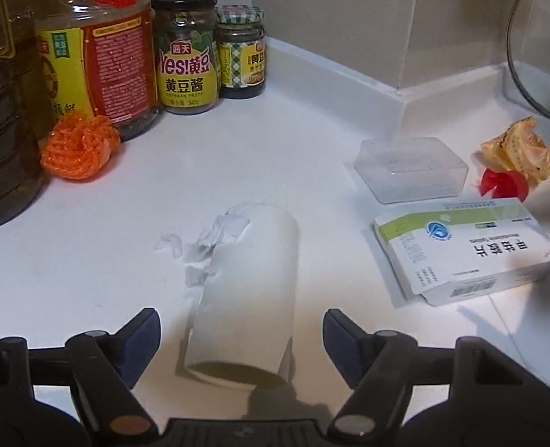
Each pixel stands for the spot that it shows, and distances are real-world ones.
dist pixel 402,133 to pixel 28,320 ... 34.5cm
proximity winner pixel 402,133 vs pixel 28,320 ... pixel 28,320
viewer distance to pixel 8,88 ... 21.8cm
